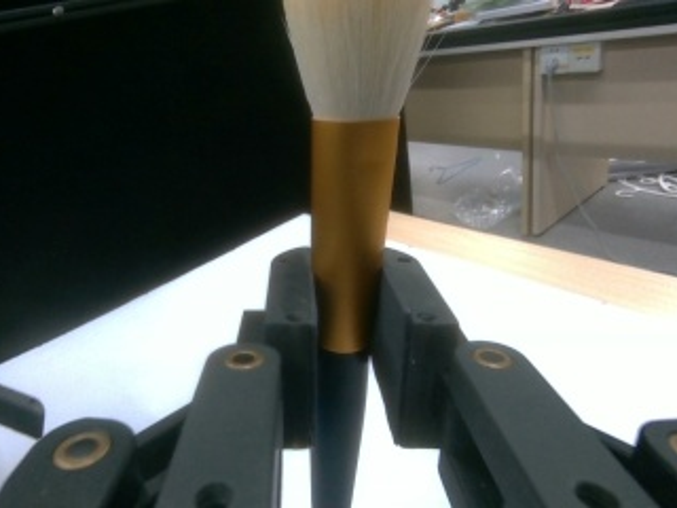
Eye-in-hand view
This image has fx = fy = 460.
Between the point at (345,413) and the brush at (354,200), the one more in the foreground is the brush at (354,200).
